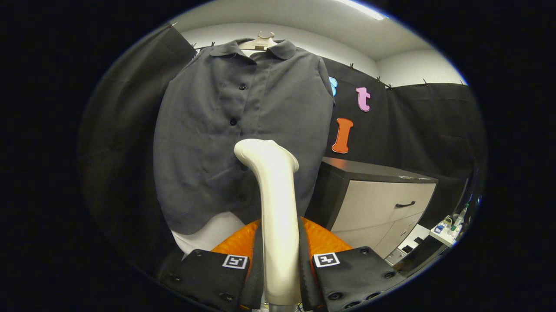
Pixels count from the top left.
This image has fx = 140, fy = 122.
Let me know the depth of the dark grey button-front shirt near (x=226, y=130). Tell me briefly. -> About 0.275 metres.
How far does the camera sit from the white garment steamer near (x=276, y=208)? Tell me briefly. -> 0.119 metres or so.
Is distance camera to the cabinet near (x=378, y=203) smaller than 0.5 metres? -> Yes.
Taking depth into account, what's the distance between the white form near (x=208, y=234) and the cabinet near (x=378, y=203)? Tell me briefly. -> Roughly 0.428 metres in a straight line.
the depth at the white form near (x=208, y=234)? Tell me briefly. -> Roughly 0.260 metres.
